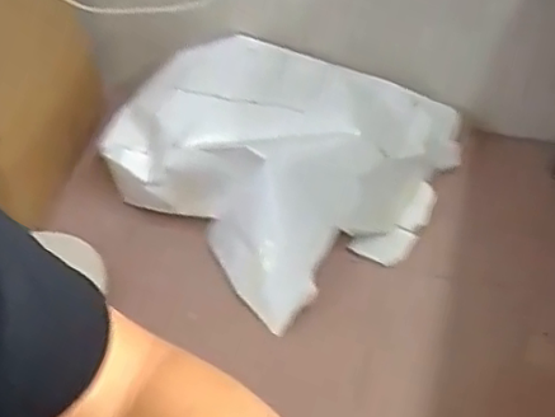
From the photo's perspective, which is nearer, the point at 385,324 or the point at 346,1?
the point at 385,324

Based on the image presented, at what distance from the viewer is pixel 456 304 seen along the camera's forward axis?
1392 millimetres

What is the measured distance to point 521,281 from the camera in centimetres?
139.0

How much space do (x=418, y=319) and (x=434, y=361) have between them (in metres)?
0.089

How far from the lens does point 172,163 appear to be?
1.450 meters

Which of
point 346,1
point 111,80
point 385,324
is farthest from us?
point 111,80

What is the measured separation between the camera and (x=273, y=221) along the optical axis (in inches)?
55.81

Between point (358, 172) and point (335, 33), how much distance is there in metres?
0.312

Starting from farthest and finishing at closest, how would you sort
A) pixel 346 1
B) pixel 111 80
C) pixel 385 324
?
pixel 111 80 > pixel 346 1 > pixel 385 324

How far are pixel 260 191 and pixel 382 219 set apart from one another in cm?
24.5

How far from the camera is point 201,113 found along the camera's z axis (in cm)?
155.7

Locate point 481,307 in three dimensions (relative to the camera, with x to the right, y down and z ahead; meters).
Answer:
(0.368, 0.177, 1.380)

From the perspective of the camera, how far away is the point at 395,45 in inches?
60.88

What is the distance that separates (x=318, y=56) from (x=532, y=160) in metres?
0.496

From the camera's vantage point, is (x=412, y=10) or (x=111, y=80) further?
(x=111, y=80)

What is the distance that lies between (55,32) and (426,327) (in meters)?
0.943

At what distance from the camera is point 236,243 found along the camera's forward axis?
1.443m

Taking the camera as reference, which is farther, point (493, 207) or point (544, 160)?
point (544, 160)

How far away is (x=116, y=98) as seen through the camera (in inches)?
72.40

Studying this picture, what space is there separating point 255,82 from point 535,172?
23.53 inches

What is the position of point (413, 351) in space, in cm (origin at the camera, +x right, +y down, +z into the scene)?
(23.6, 24.9, 133.7)

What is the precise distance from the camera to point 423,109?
161.6 centimetres

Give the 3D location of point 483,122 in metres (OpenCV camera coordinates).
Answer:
(0.433, -0.181, 1.619)
